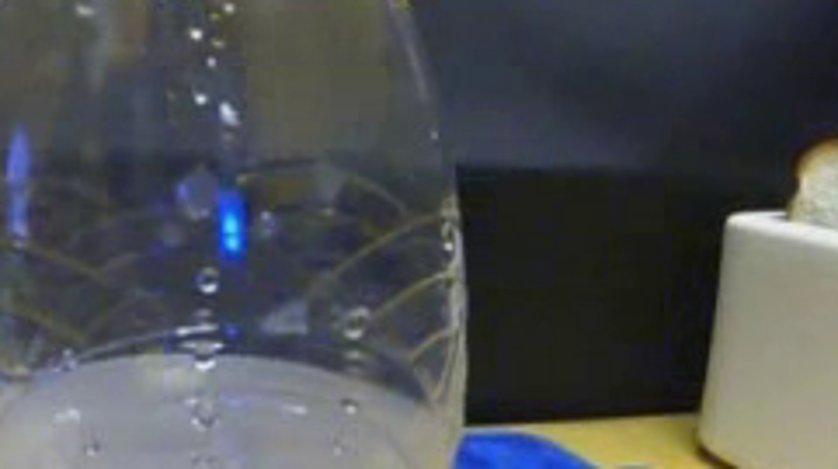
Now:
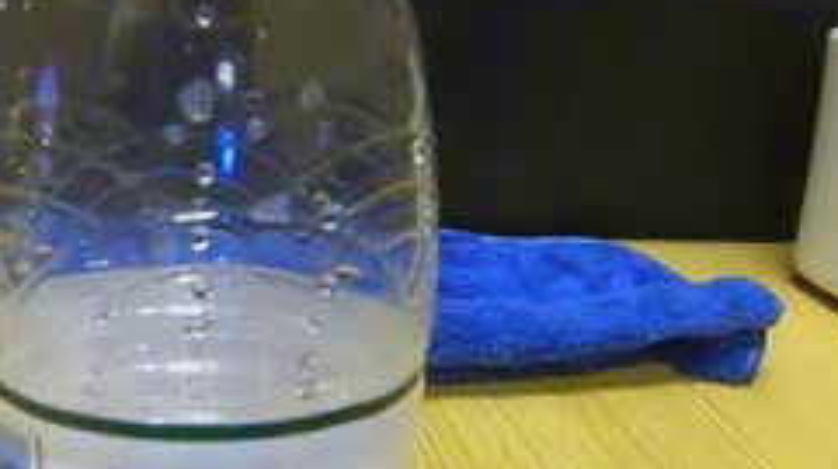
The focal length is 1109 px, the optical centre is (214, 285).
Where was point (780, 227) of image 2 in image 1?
[685, 403]
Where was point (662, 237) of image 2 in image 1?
[576, 419]
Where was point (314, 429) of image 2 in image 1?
moved
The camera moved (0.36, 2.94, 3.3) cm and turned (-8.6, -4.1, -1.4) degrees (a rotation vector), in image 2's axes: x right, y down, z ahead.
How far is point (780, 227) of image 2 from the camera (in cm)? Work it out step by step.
Same point in image 1: (685, 403)
Lens distortion: too large to triangulate
Depth by eye ~ 58.8 cm
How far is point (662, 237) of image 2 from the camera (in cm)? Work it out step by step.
Same point in image 1: (576, 419)
Lens distortion: too large to triangulate
Depth by eye ~ 58.6 cm
